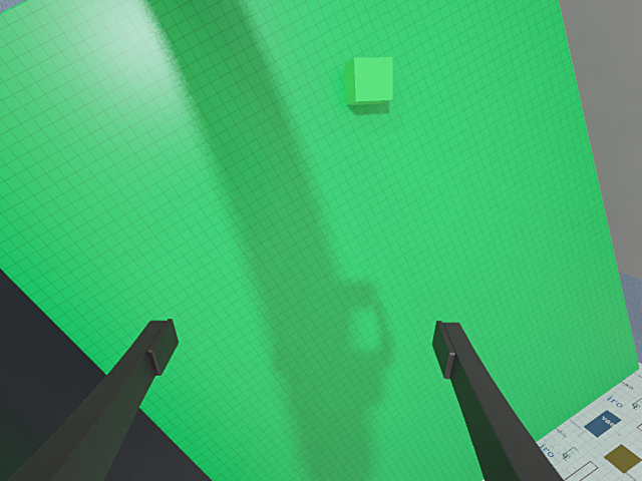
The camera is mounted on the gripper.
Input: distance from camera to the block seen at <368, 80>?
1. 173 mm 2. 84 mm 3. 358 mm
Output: 3
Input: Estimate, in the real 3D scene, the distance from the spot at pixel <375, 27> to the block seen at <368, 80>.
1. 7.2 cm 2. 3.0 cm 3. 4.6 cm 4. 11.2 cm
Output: 1
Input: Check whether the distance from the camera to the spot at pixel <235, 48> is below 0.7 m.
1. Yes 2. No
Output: 1
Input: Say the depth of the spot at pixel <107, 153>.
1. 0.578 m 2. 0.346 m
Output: 2
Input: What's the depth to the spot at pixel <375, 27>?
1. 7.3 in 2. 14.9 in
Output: 2
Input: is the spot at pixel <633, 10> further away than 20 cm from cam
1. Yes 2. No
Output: 1
